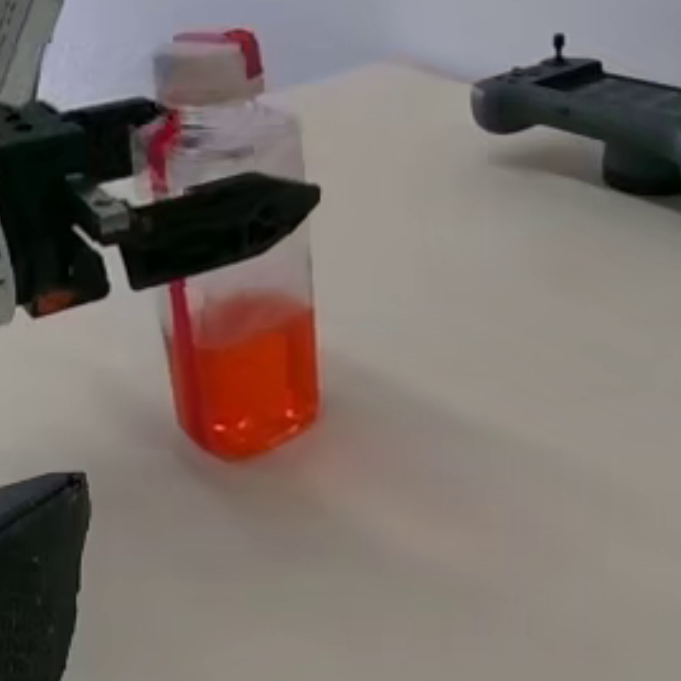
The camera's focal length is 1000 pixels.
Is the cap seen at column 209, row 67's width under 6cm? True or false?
true
